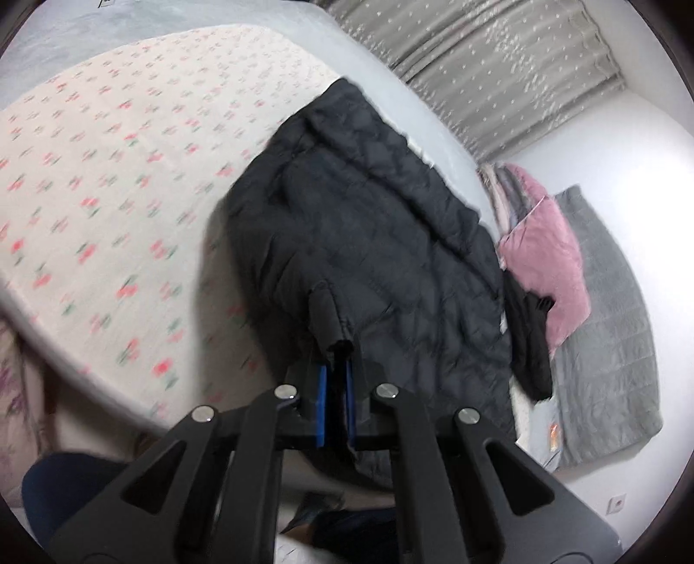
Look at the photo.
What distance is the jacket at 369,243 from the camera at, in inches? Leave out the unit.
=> 11.5
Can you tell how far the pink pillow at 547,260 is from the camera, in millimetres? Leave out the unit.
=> 807
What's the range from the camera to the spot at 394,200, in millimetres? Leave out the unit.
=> 397
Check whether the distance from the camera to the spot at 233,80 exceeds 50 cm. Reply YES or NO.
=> NO
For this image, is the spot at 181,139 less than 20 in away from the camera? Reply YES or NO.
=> YES
